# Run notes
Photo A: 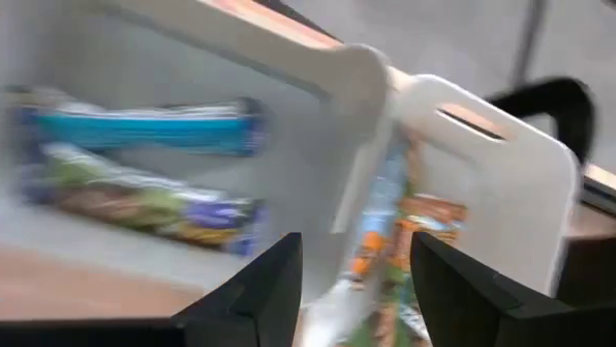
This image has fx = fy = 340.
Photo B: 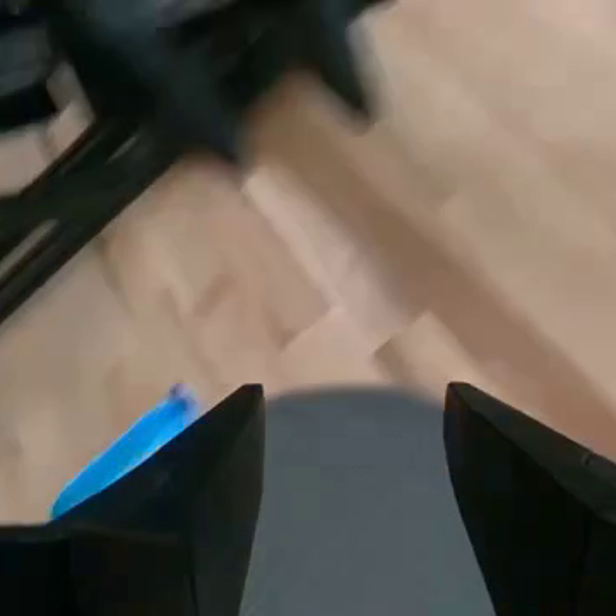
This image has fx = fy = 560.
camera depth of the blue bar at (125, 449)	37.9 cm
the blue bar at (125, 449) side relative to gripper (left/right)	left
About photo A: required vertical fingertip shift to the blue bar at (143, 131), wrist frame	up: 1.9 cm
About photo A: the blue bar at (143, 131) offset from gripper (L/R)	left: 11.5 cm
